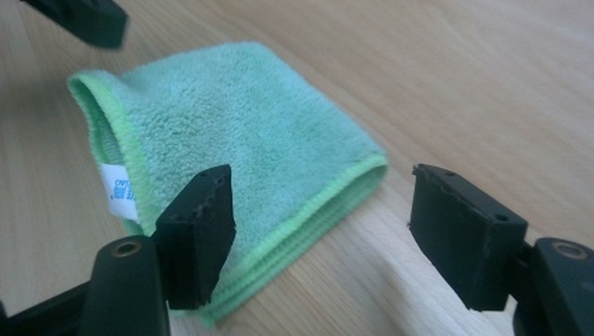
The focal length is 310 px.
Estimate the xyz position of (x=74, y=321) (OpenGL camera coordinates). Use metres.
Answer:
(-0.045, -0.031, -0.061)

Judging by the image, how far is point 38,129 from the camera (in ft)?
0.750

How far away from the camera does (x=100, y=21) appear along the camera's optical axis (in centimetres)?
12.1

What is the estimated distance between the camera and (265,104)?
7.08 inches

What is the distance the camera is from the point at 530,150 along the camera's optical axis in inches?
6.19

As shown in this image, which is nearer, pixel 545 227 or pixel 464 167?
pixel 545 227

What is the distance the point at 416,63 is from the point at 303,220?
13.4 cm

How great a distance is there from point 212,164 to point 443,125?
0.129 metres

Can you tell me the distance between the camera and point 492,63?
191 millimetres

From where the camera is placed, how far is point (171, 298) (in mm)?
71

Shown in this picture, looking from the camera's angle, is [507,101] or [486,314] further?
[507,101]

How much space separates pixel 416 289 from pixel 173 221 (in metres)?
0.111

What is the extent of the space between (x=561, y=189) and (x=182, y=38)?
0.278m

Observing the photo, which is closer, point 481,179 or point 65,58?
point 481,179

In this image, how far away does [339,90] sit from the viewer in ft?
0.653

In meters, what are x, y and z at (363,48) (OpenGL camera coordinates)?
(0.048, 0.085, -0.216)

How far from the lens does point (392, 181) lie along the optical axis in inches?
6.31
